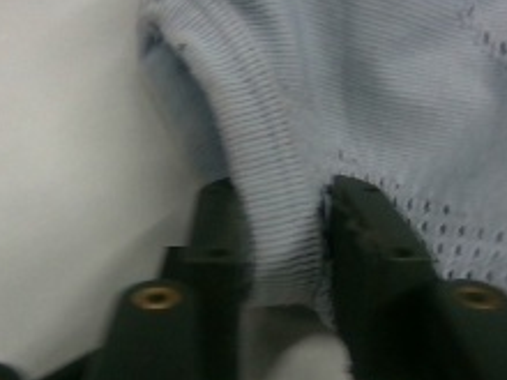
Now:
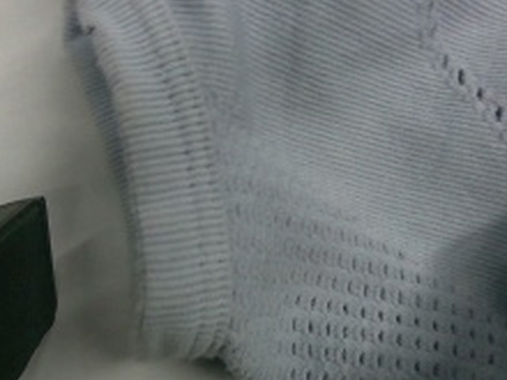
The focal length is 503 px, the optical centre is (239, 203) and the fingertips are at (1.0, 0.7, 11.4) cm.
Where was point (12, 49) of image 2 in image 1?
[96, 69]
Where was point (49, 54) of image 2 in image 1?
[127, 71]
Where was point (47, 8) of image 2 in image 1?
[120, 32]
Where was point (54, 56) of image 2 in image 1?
[131, 72]
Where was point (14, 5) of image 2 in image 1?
[93, 33]
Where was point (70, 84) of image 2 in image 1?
[146, 95]
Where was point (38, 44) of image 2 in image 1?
[116, 64]
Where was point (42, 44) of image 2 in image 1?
[120, 64]
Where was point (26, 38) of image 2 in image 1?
[106, 59]
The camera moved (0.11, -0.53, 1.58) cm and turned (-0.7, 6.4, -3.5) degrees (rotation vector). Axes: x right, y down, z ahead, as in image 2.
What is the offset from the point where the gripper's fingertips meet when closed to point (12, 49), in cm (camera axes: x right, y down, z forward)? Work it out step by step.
In image 1: (96, 69)
Lens distortion: small
With the camera's turn undone = (96, 69) rotated by (0.7, -6.4, 3.5) degrees = (42, 46)
Disparity in x = 42 − 12 = 30 px
Pixels from centre = 42 − 239 = -197 px
Depth = (focal length × move right − pixels from centre × move ahead) / disparity = (503 × 0.11 − (-197) × 1.58) / 30 = (55.33 − (-311.26)) / 30 = 366.59 / 30 = 12.2 cm
Right of the camera = (x − centre x) × depth / focal length = (12 − 239) × 12.2 / 503 = -5.5 cm
Down from the camera = (y − centre y) × depth / focal length = (49 − 203) × 12.2 / 503 = -3.7 cm
Offset = (right, down, depth) − fingertips = (-5.5, -3.7, 12.2) − (1.0, 0.7, 11.4) = (-6.5, -4.4, 0.8) cm
Would the fingertips close on that exact spot? no
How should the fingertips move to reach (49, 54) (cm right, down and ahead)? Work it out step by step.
In image 1: (127, 71)
Lens distortion: small
With the camera's turn undone = (127, 71) rotated by (0.7, -6.4, 3.5) degrees = (75, 52)
Disparity in x = 75 − 49 = 26 px
Pixels from centre = 75 − 239 = -164 px
Depth = (focal length × move right − pixels from centre × move ahead) / disparity = (503 × 0.11 − (-164) × 1.58) / 26 = (55.33 − (-259.12)) / 26 = 314.45 / 26 = 12.1 cm
Right of the camera = (x − centre x) × depth / focal length = (49 − 239) × 12.1 / 503 = -4.6 cm
Down from the camera = (y − centre y) × depth / focal length = (54 − 203) × 12.1 / 503 = -3.6 cm
Offset = (right, down, depth) − fingertips = (-4.6, -3.6, 12.1) − (1.0, 0.7, 11.4) = (-5.6, -4.3, 0.7) cm
Would the fingertips close on that exact spot? no
